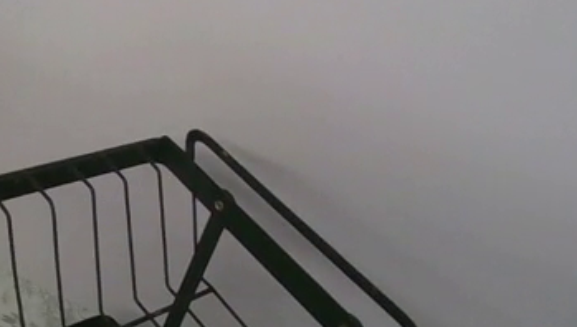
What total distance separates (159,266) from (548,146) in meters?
0.284

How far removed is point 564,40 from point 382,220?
0.505 ft

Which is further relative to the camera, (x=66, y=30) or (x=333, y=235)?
(x=333, y=235)

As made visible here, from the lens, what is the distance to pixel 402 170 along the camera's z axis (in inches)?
18.48

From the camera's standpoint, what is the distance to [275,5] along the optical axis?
0.427 meters

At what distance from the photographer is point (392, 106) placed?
44.8 cm

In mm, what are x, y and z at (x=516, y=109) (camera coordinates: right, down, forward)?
(125, -30, 436)

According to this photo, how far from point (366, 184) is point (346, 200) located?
19 millimetres

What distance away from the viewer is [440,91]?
43.8 centimetres

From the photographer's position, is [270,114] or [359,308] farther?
[359,308]

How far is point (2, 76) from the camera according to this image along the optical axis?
485 mm

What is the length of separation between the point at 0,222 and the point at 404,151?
1.085 ft

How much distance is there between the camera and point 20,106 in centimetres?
49.6

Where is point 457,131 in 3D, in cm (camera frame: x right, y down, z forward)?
(9.6, -1.9, 44.8)

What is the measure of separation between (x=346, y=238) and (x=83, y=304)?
24.4 centimetres

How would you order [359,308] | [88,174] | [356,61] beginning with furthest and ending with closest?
[359,308], [356,61], [88,174]

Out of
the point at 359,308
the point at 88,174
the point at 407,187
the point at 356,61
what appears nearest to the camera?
the point at 88,174

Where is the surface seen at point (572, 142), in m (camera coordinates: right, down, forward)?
(0.156, -0.011, 0.440)

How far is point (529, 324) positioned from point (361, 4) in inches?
9.84

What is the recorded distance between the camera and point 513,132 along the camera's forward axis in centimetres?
44.3

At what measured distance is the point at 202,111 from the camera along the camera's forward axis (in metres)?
0.472

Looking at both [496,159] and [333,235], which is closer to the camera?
[496,159]

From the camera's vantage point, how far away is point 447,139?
45.3 centimetres
